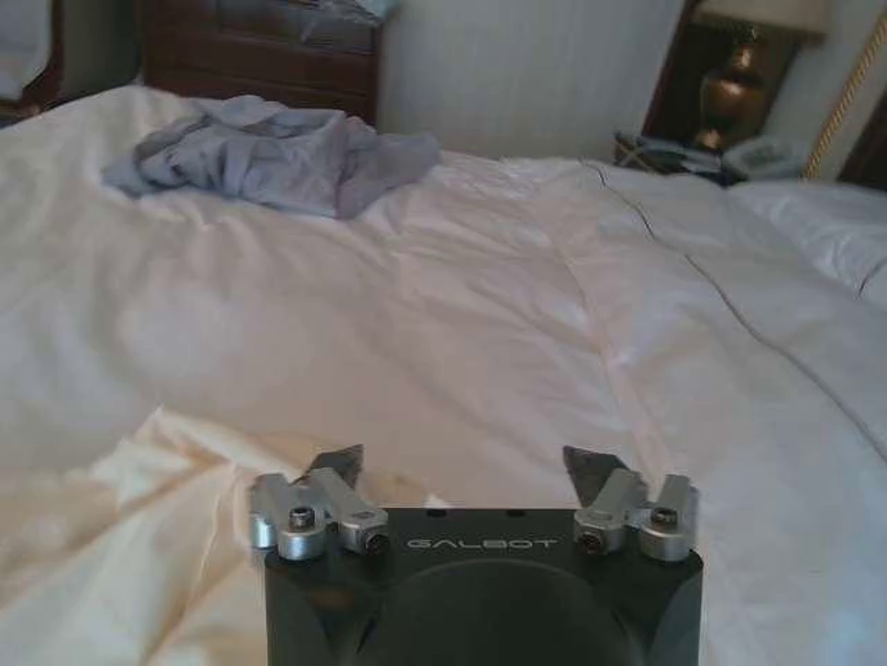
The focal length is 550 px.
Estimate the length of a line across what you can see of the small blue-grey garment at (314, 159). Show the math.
Real size ≈ 56.9 cm
Edges: (143, 141), (426, 171)
Size in the image = √((426 - 143)² + (171 - 141)²) = 285 px
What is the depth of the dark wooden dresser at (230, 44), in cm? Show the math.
Real size ≈ 110.9 cm
Edges: (141, 31), (377, 66)
Size in the image = √((377 - 141)² + (66 - 31)²) = 239 px
Distance from the camera = focal length × real size / size in the image = 550 × 110.9 / 239 = 255.2 cm
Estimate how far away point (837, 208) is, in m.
1.252
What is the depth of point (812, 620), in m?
0.329
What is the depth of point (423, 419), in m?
0.500
